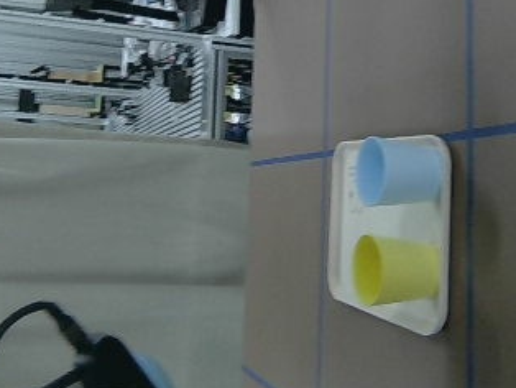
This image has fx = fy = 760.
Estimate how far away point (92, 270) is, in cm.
195.9
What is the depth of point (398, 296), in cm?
80.0
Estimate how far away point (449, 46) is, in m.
0.857
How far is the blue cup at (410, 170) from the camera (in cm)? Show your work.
True size ≈ 9.6 cm
Endpoints: (357, 170), (442, 170)
Size in the image = 442 - 357 = 85 px
Distance = focal length × true size / size in the image = 760 × 9.6 / 85 = 85.8 cm
